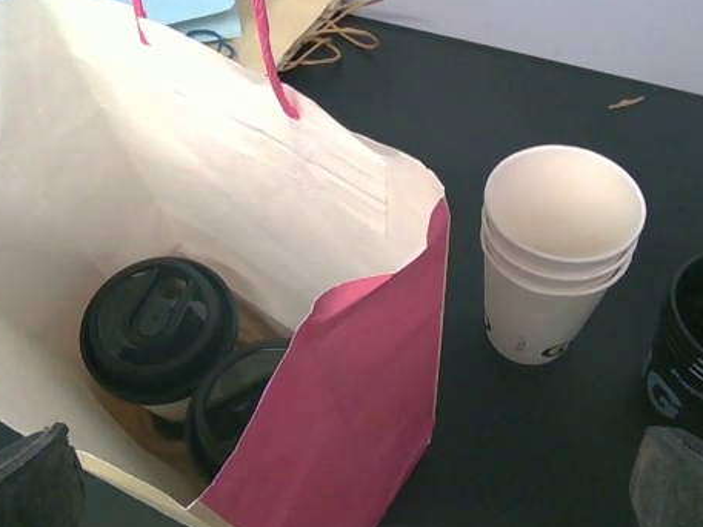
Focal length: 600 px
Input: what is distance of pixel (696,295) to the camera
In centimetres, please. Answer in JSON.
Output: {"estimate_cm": 37.3}
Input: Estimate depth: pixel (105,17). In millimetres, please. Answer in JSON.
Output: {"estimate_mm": 235}
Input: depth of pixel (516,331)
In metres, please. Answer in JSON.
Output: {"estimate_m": 0.397}
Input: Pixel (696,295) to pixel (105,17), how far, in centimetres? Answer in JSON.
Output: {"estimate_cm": 36.0}
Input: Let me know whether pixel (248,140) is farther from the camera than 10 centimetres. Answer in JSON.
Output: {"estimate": true}
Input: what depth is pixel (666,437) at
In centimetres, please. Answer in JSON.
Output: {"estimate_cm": 8.8}
